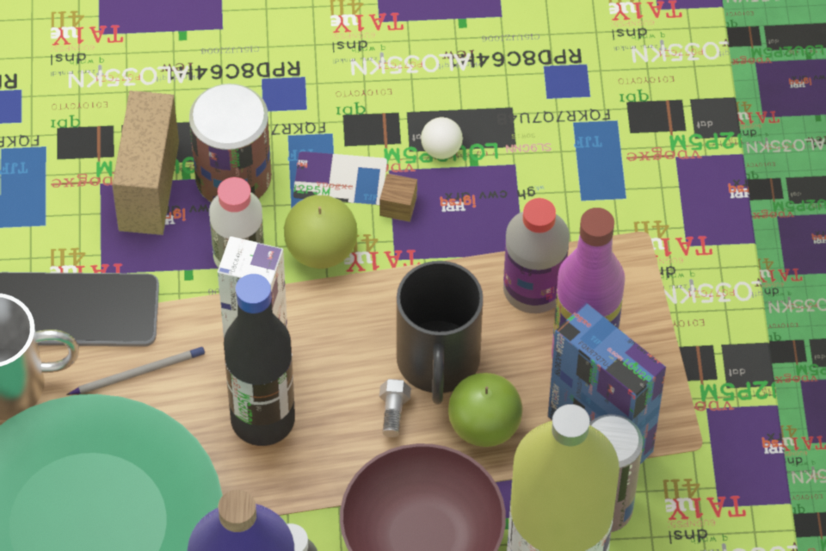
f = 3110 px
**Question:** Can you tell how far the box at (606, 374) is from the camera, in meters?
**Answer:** 2.72 meters

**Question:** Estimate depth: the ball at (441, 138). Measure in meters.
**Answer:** 2.99 meters

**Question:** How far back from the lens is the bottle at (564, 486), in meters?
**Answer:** 2.55 meters

